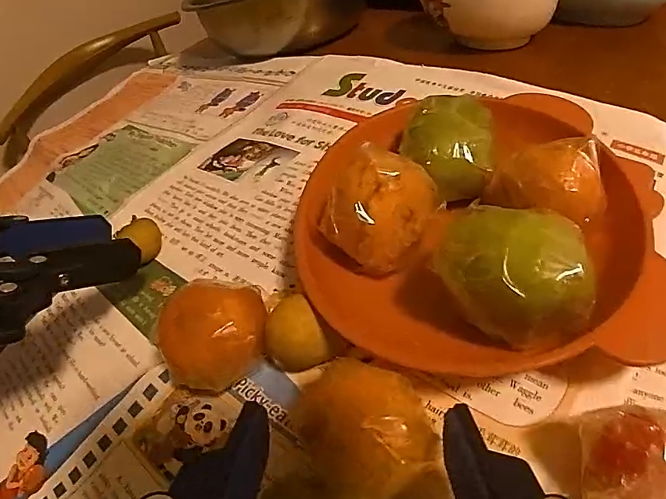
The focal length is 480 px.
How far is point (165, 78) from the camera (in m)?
0.416
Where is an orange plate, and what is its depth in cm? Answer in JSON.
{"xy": [401, 317], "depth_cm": 16.9}
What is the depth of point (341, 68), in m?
0.314
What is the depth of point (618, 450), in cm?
10.4
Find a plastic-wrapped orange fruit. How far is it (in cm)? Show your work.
Position in the image: (211, 328)
Edges: (203, 390), (216, 282)
Size in pixels = sqrt((216 - 203)^2 + (390 - 282)^2) = 109 px
Real size: about 3.6 cm
Depth = focal length * real size / size in pixels = 480 * 3.6 / 109 = 15.9 cm
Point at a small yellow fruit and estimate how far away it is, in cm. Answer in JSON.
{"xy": [302, 342], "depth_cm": 15.3}
